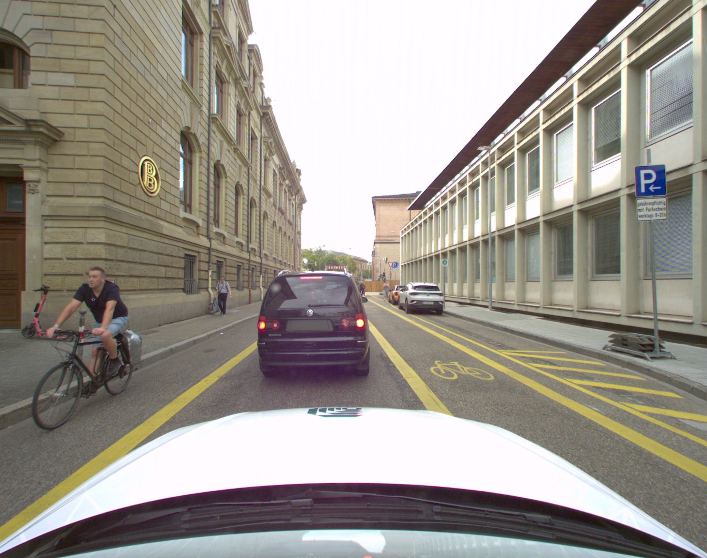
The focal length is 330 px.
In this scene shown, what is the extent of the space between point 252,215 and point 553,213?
1910 centimetres

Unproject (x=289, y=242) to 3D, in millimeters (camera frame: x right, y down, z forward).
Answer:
(-8576, -4662, 42787)

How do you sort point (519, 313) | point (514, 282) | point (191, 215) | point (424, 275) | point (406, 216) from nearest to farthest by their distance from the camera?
point (191, 215)
point (519, 313)
point (514, 282)
point (424, 275)
point (406, 216)

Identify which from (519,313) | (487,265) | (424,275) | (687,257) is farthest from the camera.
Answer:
(424,275)

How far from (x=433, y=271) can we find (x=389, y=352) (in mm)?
23383

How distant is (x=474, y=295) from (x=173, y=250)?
57.8ft

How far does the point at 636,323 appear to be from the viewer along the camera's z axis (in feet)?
32.6

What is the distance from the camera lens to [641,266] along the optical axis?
10.1m

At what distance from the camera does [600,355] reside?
7.53m

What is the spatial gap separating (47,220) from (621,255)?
51.3ft

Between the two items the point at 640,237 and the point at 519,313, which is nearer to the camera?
the point at 640,237

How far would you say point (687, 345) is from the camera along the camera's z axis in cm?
796

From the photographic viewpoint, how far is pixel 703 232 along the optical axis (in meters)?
8.29

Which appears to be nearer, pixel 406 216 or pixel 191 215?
pixel 191 215

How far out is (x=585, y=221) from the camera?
12.1 metres

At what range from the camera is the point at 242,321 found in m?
13.2

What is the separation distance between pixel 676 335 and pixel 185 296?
14.9m

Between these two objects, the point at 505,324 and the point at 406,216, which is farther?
the point at 406,216

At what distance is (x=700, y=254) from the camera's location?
325 inches

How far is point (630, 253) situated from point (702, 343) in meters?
2.91

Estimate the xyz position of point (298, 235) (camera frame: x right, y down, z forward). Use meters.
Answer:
(-8.58, -6.51, 49.56)

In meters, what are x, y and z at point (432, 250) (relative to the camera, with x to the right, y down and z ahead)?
(7.18, -2.66, 31.59)

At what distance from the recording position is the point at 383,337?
9206mm
